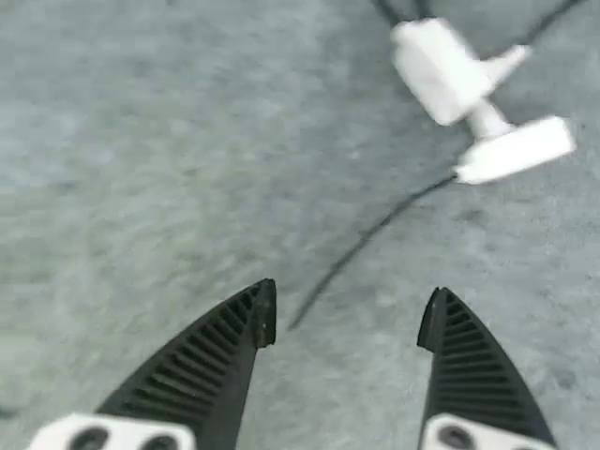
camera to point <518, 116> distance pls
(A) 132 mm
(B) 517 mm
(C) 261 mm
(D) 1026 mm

C

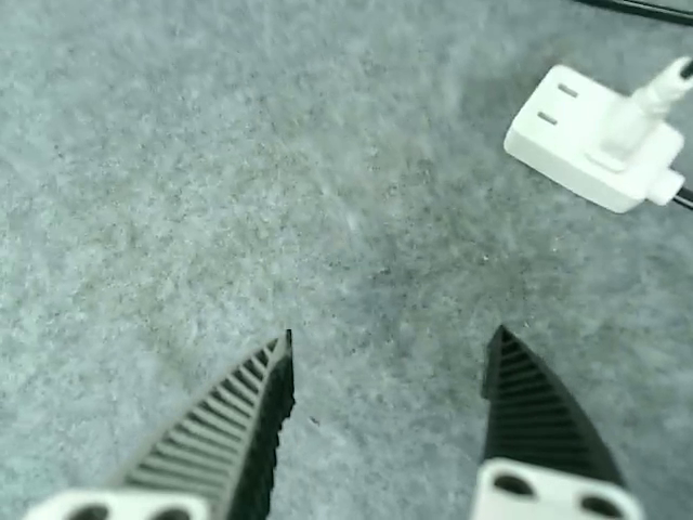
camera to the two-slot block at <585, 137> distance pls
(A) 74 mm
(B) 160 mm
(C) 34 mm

B

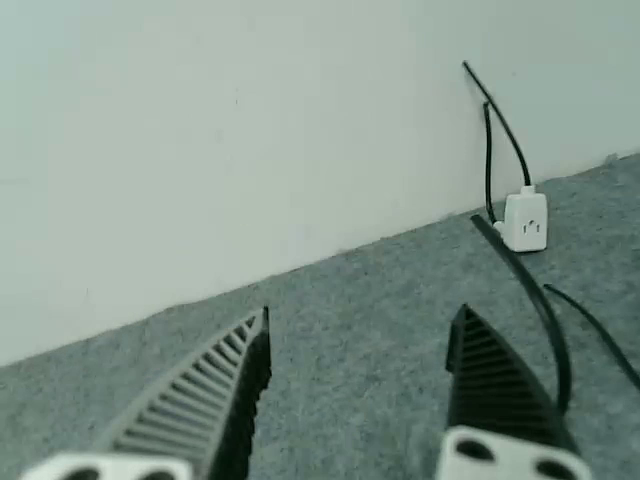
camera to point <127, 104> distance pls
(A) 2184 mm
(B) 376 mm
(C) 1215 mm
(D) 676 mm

B

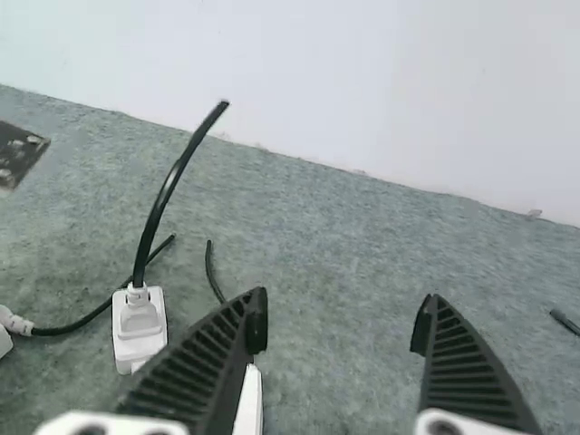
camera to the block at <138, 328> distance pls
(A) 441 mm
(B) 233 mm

B

